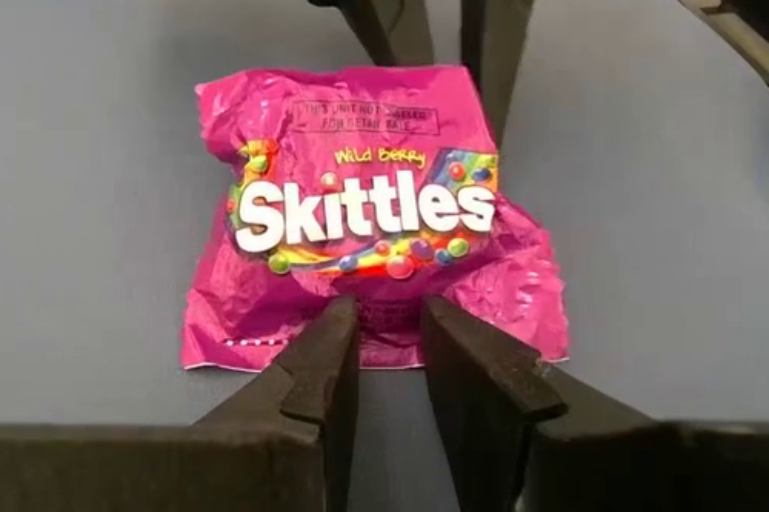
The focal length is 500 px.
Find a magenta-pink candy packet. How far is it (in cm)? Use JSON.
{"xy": [368, 214], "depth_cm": 10.6}
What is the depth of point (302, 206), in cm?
10.5
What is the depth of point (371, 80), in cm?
11.5
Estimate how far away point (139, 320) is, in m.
0.110
